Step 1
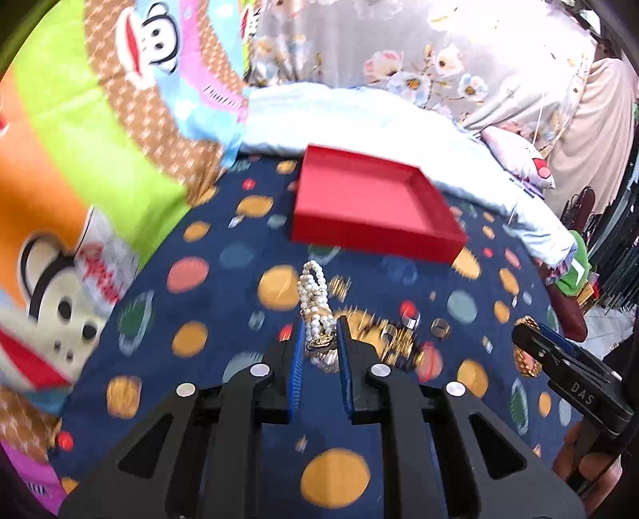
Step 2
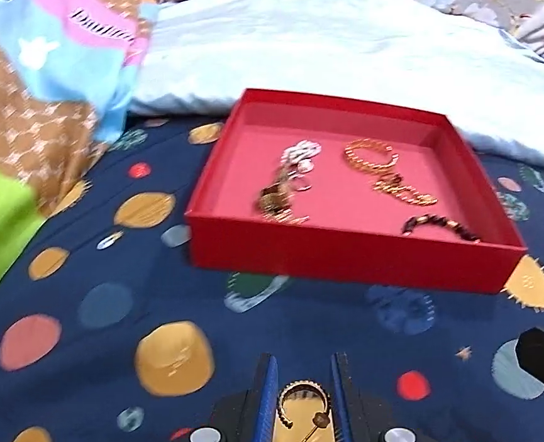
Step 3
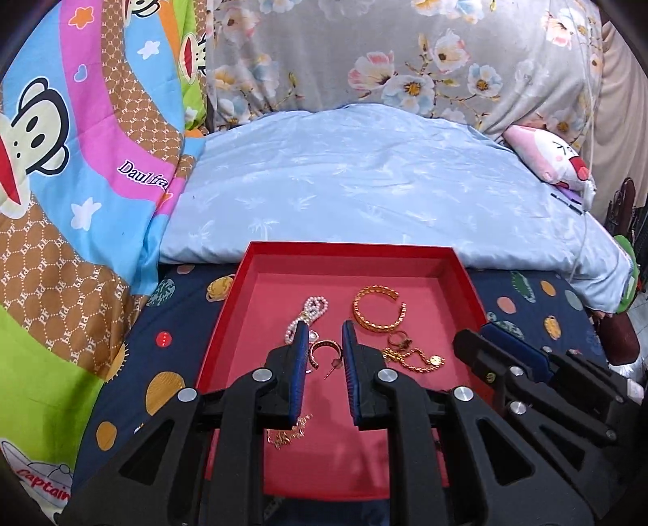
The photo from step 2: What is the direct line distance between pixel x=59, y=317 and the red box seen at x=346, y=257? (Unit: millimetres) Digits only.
202

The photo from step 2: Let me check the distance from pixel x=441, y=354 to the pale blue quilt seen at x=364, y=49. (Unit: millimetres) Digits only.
589

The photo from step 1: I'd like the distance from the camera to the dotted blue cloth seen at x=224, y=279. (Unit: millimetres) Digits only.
250

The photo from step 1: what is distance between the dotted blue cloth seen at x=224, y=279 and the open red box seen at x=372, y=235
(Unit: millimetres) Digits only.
180

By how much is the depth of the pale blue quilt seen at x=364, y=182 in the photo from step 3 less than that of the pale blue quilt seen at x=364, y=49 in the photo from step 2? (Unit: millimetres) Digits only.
232

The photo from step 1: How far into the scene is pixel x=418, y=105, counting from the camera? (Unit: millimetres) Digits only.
1001

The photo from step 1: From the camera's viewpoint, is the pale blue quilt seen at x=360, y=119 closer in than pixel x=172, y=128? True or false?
False

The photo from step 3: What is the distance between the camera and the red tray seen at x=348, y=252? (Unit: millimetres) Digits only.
276

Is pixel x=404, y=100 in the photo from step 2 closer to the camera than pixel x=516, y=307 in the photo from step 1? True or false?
False

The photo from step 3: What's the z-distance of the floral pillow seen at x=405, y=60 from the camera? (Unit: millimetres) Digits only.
662

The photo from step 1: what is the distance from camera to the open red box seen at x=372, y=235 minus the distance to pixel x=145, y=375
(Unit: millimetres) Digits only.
137

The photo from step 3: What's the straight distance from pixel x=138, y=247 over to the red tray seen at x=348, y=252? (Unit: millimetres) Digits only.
266

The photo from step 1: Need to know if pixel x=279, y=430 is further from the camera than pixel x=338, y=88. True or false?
False

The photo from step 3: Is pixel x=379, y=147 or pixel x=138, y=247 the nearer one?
pixel x=138, y=247

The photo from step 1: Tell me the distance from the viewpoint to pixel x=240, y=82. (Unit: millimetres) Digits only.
551

